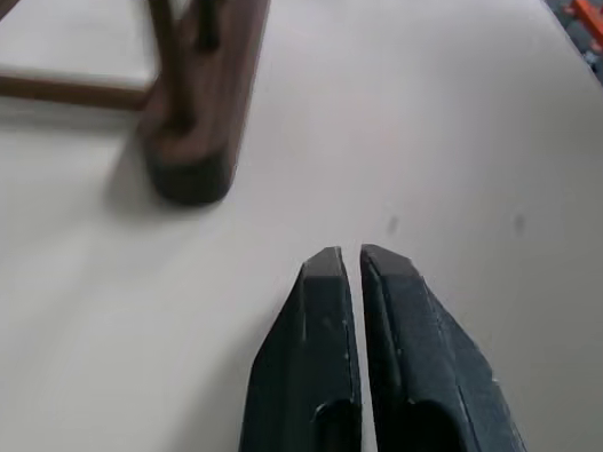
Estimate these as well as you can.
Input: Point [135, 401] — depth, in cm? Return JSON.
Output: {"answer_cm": 9.1}
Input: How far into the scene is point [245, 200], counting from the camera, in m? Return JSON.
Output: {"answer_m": 0.125}
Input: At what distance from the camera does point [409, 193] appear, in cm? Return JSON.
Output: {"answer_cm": 13.2}
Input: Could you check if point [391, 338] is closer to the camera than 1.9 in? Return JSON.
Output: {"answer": false}
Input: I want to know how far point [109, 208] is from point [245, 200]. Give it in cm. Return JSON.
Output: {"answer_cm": 3.6}
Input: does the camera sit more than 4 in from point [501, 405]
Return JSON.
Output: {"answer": false}
